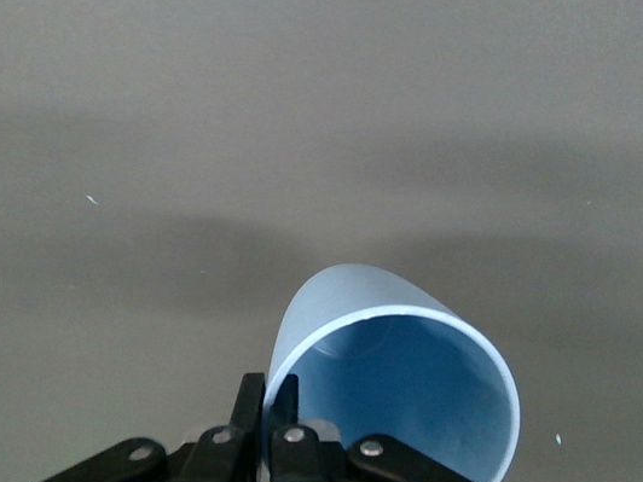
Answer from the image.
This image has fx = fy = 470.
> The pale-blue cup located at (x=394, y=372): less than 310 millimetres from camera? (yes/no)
Yes.
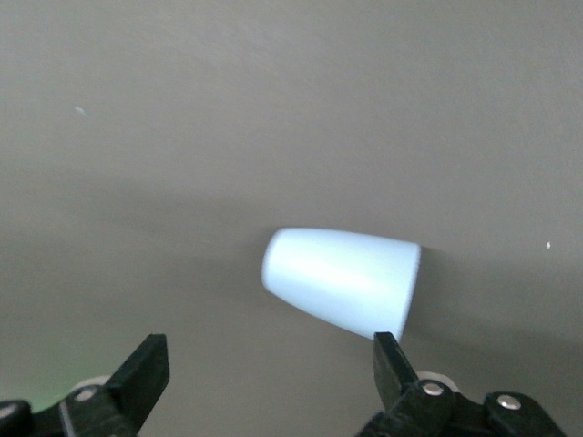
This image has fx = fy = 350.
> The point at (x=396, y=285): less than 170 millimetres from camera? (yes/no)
No.
